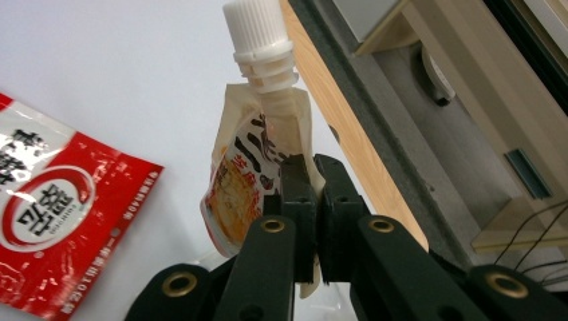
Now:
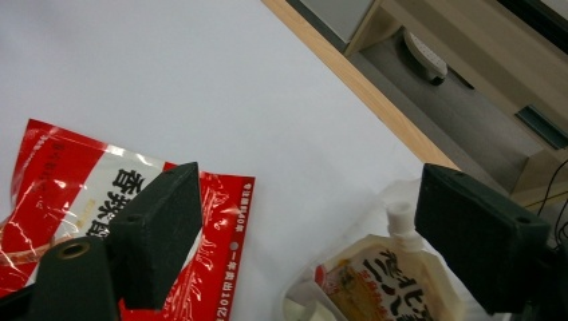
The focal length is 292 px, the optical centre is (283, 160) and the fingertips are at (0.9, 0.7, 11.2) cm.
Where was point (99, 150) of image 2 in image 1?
[0, 105]
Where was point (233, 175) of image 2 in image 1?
[143, 160]
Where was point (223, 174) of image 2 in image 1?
[132, 156]
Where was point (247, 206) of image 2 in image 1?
[144, 195]
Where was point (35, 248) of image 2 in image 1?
out of view
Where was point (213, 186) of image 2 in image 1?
[117, 165]
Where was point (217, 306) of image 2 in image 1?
[73, 290]
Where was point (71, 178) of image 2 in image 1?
out of view
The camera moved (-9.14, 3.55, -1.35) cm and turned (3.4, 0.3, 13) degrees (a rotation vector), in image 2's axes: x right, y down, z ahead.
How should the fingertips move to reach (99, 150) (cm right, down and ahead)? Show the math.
In image 1: (0, 105)
Lens distortion: small
Without the rotation = (0, 105) rotated by (-3.4, -0.3, -13) degrees = (-5, 187)
Disparity in x = -5 - 99 = -104 px
Pixels from centre = -5 - 283 = -288 px
Depth = (focal length * move right - pixels from centre * move ahead) / disparity = (292 * (-9.14) - (-288) * (-1.35)) / (-104) = (-2668.88 - 388.8) / (-104) = -3057.68 / (-104) = 29.4 cm
Right of the camera: about -18.7 cm
Down from the camera: about -1.0 cm
Offset = (right, down, depth) - fingertips = (-18.7, -1.0, 29.4) - (0.9, 0.7, 11.2) = (-19.6, -1.7, 18.2) cm
Between the fingers? no
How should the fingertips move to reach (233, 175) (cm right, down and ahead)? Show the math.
In image 1: (143, 160)
Lens distortion: small
Without the rotation = (143, 160) rotated by (-3.4, -0.3, -13) degrees = (146, 209)
Disparity in x = 146 - 233 = -87 px
Pixels from centre = 146 - 283 = -137 px
Depth = (focal length * move right - pixels from centre * move ahead) / disparity = (292 * (-9.14) - (-137) * (-1.35)) / (-87) = (-2668.88 - 184.95) / (-87) = -2853.83 / (-87) = 32.8 cm
Right of the camera = (x - centre x) * depth / focal length = (233 - 283) * 32.8 / 292 = -5.6 cm
Down from the camera = (y - centre y) * depth / focal length = (175 - 160) * 32.8 / 292 = 1.7 cm
Offset = (right, down, depth) - fingertips = (-5.6, 1.7, 32.8) - (0.9, 0.7, 11.2) = (-6.5, 1.0, 21.6) cm
Between the fingers? no
